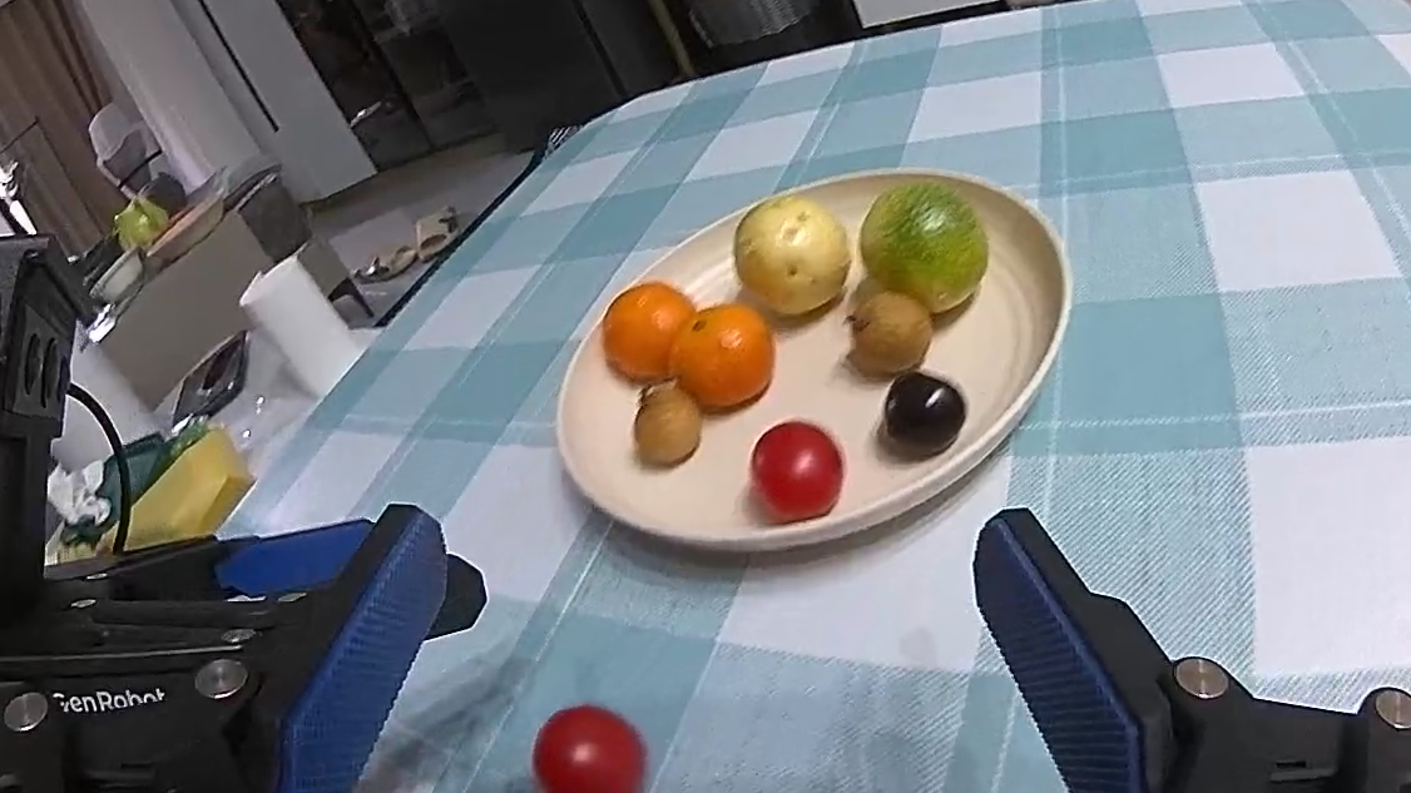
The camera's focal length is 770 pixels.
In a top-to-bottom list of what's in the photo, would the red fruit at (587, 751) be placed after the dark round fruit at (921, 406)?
Yes
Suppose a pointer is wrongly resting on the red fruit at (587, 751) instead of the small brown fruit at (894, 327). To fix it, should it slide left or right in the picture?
Right
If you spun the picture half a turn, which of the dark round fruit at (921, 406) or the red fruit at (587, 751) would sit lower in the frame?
The dark round fruit
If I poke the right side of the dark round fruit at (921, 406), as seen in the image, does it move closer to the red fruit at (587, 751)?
Yes
